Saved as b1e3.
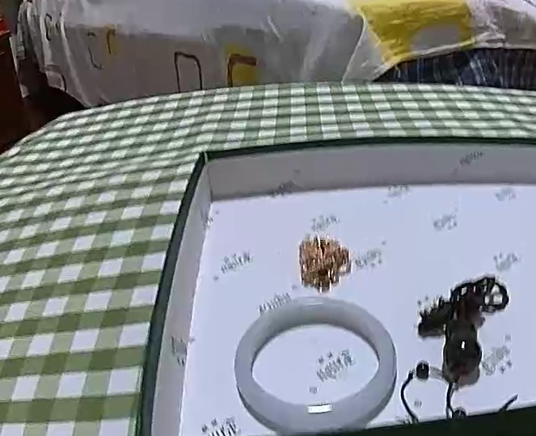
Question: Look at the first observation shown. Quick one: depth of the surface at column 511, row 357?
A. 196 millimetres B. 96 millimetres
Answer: A

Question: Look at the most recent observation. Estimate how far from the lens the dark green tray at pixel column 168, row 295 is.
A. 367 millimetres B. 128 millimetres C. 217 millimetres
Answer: C

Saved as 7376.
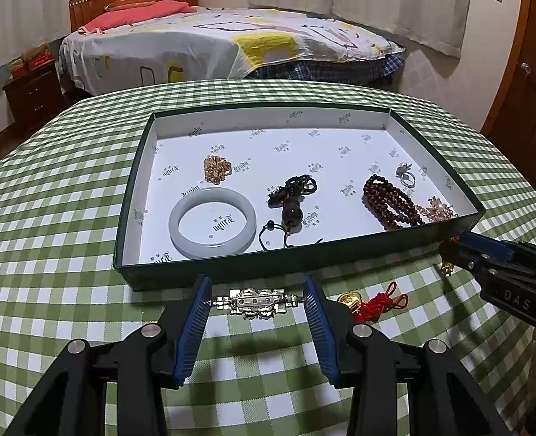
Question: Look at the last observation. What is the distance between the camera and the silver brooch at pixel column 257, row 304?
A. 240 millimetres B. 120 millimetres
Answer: B

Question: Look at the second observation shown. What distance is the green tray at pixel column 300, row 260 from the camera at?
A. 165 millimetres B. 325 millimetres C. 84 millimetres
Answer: A

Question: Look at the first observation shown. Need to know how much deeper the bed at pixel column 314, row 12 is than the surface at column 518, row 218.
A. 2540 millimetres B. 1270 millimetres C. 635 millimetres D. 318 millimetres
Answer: D

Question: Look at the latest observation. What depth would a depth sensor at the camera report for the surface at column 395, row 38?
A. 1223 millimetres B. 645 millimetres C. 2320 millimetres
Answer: A

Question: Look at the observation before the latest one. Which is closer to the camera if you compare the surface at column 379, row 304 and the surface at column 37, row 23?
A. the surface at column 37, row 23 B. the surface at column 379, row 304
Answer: B

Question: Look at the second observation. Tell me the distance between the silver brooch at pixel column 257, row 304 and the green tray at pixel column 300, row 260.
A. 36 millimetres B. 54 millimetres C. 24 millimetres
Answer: B

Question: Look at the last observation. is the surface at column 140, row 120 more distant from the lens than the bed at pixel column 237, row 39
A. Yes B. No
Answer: B

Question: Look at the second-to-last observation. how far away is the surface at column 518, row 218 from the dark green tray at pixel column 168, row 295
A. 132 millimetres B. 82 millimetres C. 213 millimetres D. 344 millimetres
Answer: C

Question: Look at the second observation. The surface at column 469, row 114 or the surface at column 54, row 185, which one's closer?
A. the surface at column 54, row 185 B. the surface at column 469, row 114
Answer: A

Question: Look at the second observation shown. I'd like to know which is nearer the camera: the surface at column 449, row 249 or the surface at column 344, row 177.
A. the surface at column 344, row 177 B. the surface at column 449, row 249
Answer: B

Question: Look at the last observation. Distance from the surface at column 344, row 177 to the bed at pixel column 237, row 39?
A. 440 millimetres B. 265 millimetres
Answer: A

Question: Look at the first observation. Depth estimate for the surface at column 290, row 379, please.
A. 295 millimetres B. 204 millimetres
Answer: B

